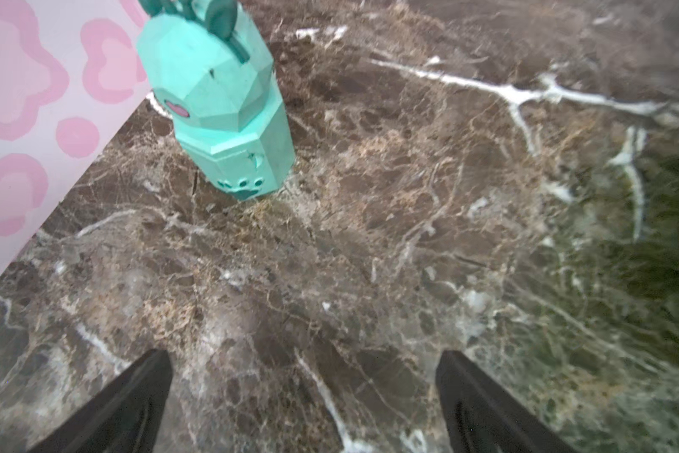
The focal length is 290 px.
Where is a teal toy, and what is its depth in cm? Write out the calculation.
Location: (221, 94)
Edge pixels: (157, 100), (271, 55)
Size in the image = sqrt((271 - 157)^2 + (100 - 55)^2) = 123 px
Physical size ≈ 5.3 cm
Distance = focal length * physical size / size in the image = 290 * 5.3 / 123 = 12.5 cm
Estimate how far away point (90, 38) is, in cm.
23.8
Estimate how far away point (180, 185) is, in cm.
19.6
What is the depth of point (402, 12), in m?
0.237
